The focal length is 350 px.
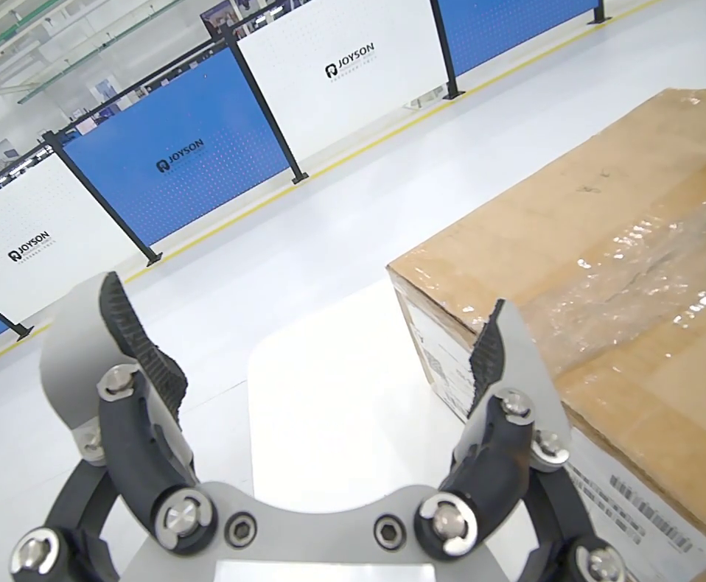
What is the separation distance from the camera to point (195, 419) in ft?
4.515

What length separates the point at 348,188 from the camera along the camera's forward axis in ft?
8.061

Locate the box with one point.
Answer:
[628, 302]

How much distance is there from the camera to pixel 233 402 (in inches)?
53.98

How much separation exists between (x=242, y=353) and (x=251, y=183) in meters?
1.711

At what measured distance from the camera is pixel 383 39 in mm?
2531

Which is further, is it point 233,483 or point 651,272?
point 233,483

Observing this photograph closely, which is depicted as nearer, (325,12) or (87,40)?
(325,12)

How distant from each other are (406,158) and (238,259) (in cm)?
134.8

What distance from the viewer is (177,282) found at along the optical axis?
2.372 metres

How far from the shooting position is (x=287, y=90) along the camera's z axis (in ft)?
8.215

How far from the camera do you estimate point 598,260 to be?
8.37 inches

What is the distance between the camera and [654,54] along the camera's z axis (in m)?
2.346

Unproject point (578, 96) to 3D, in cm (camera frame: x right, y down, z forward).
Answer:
(141.1, -121.6, 225.8)

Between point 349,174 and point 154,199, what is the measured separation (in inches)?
60.59

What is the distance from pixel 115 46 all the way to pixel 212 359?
9.586 metres

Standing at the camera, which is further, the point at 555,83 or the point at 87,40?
the point at 87,40

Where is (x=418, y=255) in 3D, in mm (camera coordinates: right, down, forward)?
(47, -26, 265)
